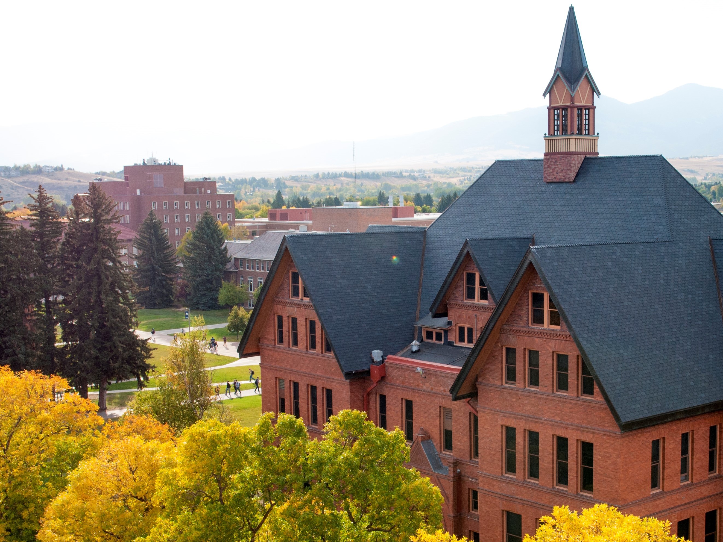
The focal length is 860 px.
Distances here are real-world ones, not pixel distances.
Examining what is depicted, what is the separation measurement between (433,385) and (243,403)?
35672 millimetres

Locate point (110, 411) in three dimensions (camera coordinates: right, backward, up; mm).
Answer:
(-19912, -68711, -11206)

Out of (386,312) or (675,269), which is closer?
(675,269)

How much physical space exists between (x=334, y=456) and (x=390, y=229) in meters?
26.5

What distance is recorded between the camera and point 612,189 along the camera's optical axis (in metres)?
38.3

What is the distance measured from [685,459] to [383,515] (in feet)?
42.6

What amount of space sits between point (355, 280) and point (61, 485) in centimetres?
1567

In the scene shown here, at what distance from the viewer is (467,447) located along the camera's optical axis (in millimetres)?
35868

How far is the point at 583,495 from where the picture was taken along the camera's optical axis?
29.7 metres

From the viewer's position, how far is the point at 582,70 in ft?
134

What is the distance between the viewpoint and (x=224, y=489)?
23.1m

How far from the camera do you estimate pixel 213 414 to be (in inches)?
1882

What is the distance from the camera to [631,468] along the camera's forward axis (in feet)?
94.1

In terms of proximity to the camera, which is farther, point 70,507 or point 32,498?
point 32,498

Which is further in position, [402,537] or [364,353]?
[364,353]

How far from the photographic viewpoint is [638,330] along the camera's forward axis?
29827 millimetres

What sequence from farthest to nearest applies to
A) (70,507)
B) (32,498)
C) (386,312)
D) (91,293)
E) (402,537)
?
(91,293) → (386,312) → (32,498) → (70,507) → (402,537)

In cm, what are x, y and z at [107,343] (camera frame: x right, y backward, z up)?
(-1920, -6525, -546)

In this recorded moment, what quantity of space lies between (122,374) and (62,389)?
23.3 metres

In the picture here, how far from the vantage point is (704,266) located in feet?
111

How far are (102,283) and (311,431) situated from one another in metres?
29.3

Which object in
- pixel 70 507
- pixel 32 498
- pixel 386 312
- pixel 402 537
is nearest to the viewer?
pixel 402 537

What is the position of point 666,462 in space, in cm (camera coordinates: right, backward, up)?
(1063, -2960, -669)
